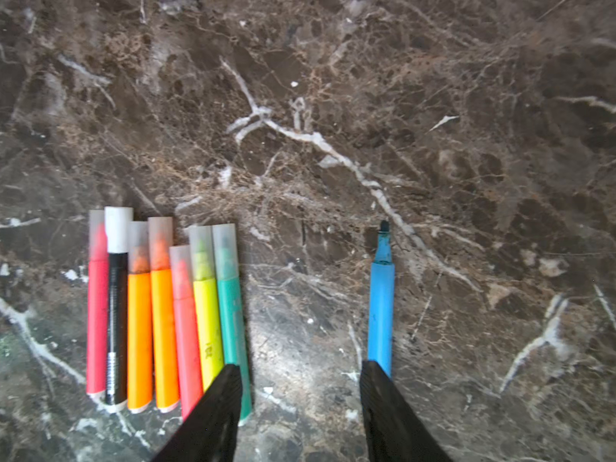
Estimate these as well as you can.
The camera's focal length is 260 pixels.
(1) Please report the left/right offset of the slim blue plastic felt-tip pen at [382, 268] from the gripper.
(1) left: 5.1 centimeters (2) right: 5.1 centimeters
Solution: 2
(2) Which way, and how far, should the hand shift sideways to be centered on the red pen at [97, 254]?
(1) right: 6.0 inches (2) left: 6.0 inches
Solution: 2
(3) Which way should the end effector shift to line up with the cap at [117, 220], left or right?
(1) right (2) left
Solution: 2
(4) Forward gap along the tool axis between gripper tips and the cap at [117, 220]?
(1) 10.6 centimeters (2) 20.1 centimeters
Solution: 1
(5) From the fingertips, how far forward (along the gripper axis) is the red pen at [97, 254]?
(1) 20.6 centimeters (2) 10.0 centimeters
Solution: 2
